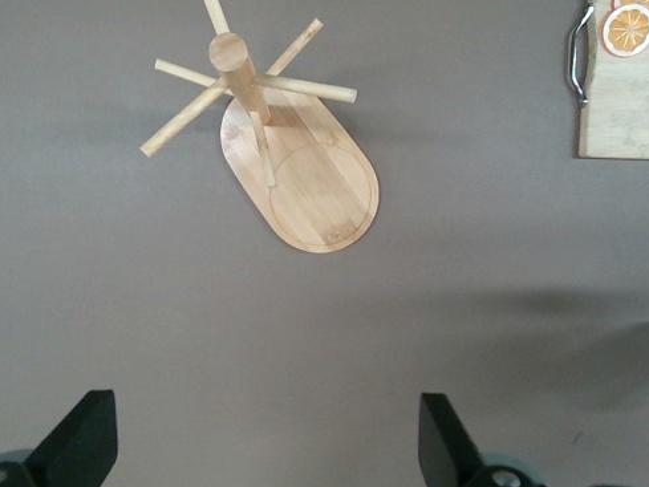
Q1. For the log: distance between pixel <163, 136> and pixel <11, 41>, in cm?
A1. 38.6 centimetres

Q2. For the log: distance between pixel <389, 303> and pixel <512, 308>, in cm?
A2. 15.3 centimetres

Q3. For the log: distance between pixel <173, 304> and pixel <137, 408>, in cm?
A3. 14.0 centimetres

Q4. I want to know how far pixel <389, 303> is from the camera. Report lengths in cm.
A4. 63.7 centimetres

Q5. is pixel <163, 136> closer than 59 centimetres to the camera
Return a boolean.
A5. true

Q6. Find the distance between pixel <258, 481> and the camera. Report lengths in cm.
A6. 65.3 centimetres

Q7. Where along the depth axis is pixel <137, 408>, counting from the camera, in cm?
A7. 63.4 centimetres

